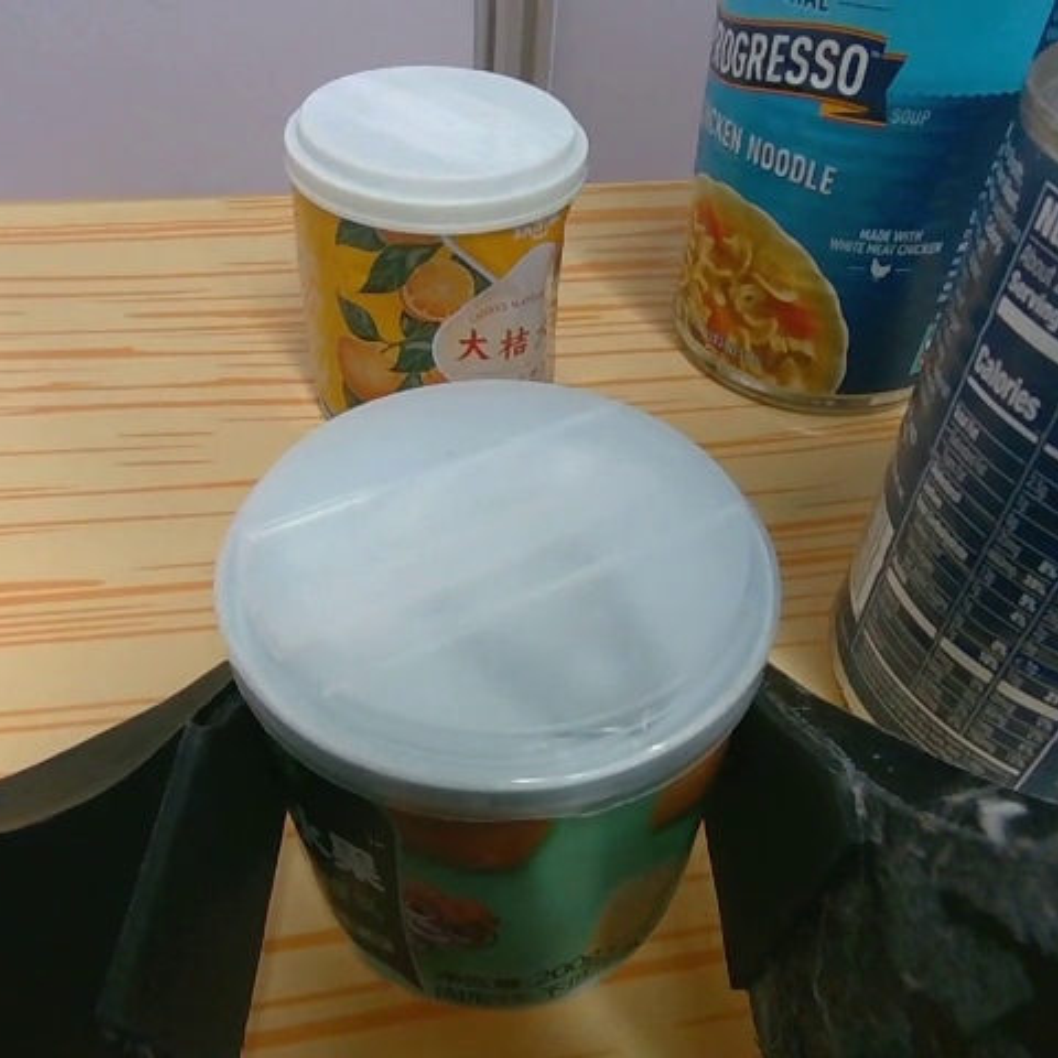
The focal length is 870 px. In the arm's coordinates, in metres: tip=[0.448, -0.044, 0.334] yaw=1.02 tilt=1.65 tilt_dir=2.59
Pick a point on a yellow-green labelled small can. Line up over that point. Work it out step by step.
Yellow-green labelled small can: at (437, 177)
Where the gripper would land: (497, 646)
Error right in the image ≈ -0.014 m
Error up in the image ≈ 0.082 m
Image right, in the arm's axes = (cos(yaw), sin(yaw)) = (cos(1.02), sin(1.02)) = (0.523, 0.852)
Image up, in the arm's axes = (-sin(yaw), cos(yaw)) = (-0.852, 0.523)
Move = error right × image right + error up × image up = -0.014 × (0.523, 0.852) + 0.082 × (-0.852, 0.523) = (-0.077, 0.031) m
New position = tip + move = (0.448, -0.044) + (-0.077, 0.031) = (0.371, -0.013) m
Length of the move = √((-0.077)² + 0.031²) = 0.083 m
Already lined up (within 0.02 m)? 0.083 ≥ 0.02, so no
